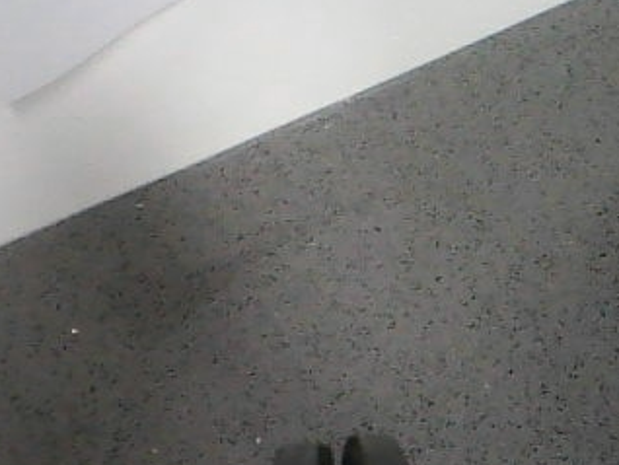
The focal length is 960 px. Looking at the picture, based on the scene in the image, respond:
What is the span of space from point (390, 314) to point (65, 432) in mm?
162

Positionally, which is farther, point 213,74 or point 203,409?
point 213,74

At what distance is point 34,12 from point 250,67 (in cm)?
13.2

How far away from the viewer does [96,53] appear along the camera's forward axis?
1.446ft

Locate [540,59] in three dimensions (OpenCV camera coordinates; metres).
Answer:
(0.130, -0.098, 0.542)

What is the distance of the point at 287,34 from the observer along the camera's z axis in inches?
19.06

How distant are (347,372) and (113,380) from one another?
11.1cm

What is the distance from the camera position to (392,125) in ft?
1.728

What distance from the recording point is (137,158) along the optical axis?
50.3 centimetres

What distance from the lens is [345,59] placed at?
517 millimetres

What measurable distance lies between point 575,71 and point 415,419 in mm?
227

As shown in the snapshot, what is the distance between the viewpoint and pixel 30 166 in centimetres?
47.3

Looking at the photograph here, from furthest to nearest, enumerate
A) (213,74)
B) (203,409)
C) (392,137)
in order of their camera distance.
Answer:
(392,137), (213,74), (203,409)

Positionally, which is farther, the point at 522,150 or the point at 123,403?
the point at 522,150

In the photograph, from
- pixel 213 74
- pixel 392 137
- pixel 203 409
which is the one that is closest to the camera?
pixel 203 409

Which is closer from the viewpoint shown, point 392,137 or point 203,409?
point 203,409

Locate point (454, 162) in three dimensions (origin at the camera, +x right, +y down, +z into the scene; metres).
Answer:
(0.077, -0.037, 0.509)

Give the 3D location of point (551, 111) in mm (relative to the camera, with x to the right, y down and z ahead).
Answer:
(132, -66, 521)

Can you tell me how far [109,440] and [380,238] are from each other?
16.4cm

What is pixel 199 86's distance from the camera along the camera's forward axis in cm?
48.3

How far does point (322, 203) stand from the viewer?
503 mm

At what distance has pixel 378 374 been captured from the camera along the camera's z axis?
44.5 centimetres

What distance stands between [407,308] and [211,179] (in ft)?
0.432
